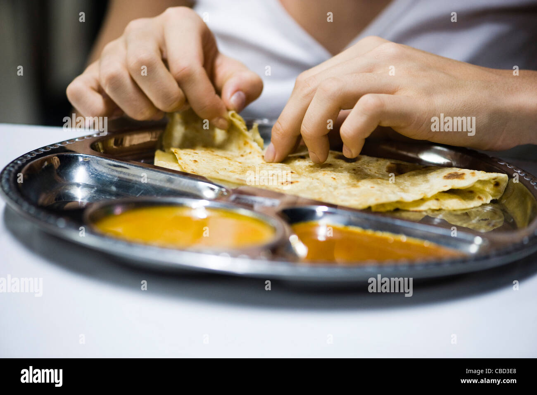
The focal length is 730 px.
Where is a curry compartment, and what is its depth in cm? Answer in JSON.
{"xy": [371, 237], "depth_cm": 35.6}
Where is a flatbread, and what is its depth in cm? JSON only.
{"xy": [324, 177], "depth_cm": 43.1}
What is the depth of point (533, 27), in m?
0.583
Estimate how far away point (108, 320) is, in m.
0.314
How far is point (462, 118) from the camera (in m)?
0.434
